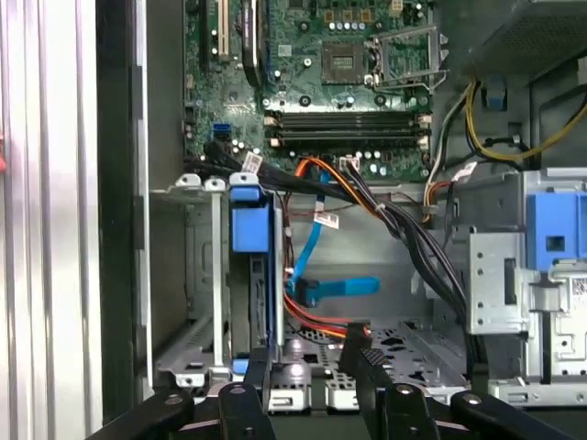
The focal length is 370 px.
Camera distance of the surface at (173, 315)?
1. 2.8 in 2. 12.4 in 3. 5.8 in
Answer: 2
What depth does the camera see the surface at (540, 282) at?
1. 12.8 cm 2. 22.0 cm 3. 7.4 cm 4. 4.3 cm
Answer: 2
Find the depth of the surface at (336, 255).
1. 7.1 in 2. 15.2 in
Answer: 2
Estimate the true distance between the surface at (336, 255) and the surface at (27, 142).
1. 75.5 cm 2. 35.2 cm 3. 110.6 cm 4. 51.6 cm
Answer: 2
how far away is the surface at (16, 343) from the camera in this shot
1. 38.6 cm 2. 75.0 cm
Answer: 1
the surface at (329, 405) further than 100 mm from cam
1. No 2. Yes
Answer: 2
